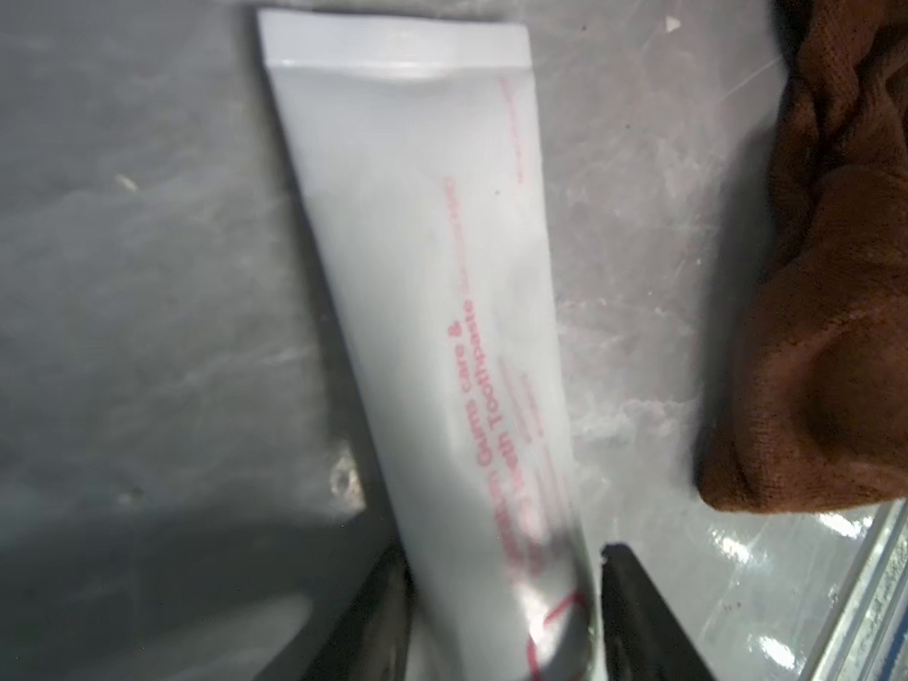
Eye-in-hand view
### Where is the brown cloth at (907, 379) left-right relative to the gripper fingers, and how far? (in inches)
Best guess: 3.7 inches to the right.

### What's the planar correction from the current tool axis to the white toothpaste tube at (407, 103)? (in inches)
Move the gripper 0.8 inches to the left and 3.0 inches up.

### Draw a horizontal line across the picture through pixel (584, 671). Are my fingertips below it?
No.

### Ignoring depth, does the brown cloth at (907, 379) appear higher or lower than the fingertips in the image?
In the image, the brown cloth at (907, 379) appears higher than the fingertips.

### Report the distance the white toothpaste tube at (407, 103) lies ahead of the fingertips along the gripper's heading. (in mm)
29 millimetres or so.

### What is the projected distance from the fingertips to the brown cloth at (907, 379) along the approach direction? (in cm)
Close to 3.4 centimetres.

